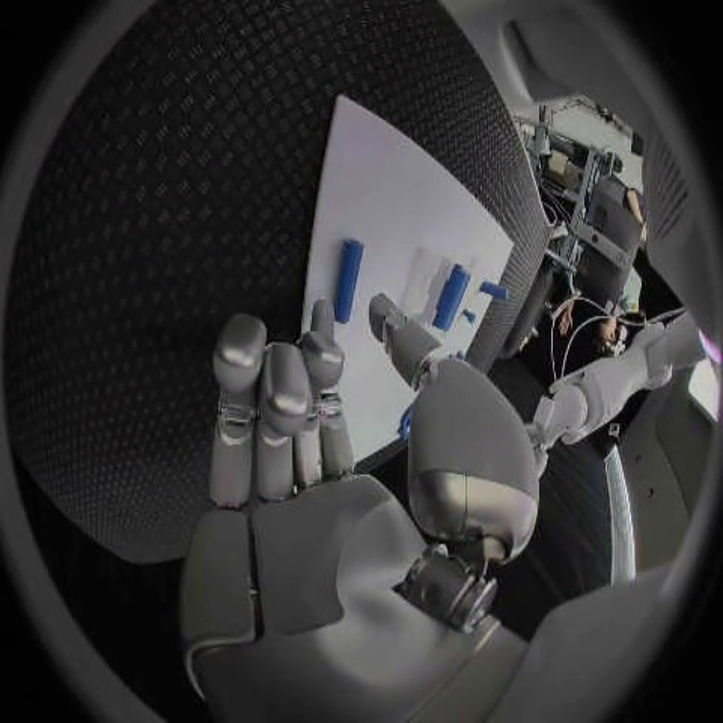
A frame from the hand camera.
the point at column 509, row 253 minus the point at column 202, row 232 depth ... 22.1 centimeters
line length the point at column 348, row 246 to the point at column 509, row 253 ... 37.3 centimeters
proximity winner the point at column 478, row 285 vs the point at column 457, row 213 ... the point at column 457, row 213
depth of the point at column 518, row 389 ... 178.1 centimeters
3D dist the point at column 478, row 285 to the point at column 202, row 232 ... 34.4 centimeters
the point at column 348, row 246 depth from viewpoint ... 12.6 centimeters
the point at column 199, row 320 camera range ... 10.8 centimeters
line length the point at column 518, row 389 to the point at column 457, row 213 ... 235.9 centimeters
